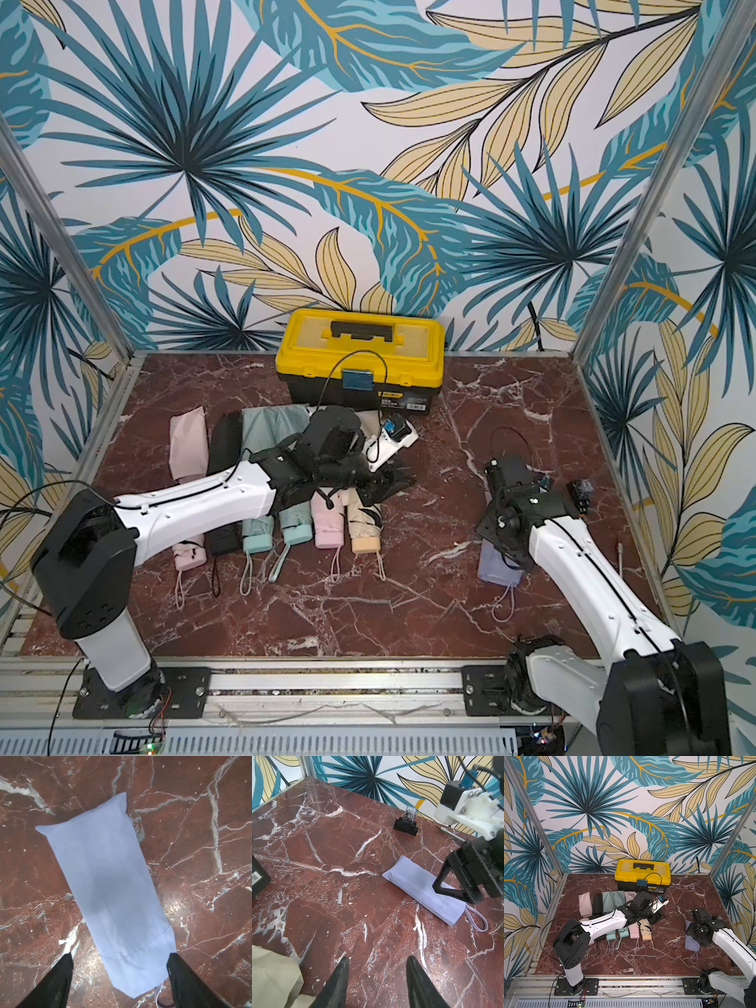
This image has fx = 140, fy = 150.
(1) What direction, left or right, puts the gripper in line with the lilac sleeve at <106, 878>?
Solution: Left.
(2) Quick check: fingertips to the lilac sleeve at <106, 878>, along the approach axis, how far?
Solution: 5.0 centimeters.
(3) I'd like to know the vertical offset, gripper frame, from my fingers' line to the lilac sleeve at <106, 878>.
Solution: Up: 3.3 centimeters.
